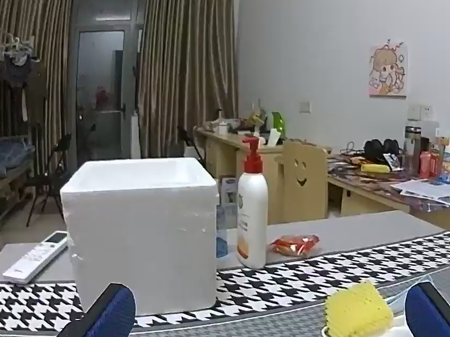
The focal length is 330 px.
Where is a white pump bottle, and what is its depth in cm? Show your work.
Position in the image: (252, 203)
Endpoints: (251, 267), (253, 136)
Size in the image = √((253 - 251)² + (267 - 136)²) = 131 px
Real size ≈ 19.7 cm
Distance from the camera = focal length · real size / size in the image = 330 · 19.7 / 131 = 49.6 cm
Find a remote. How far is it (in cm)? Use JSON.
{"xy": [35, 256], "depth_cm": 41.9}
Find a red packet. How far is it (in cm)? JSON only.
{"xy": [295, 244], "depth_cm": 54.6}
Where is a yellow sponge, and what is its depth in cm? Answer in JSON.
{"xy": [356, 314], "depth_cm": 32.4}
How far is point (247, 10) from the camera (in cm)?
344.7
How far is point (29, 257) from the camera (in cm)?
41.4
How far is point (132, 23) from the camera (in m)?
3.381
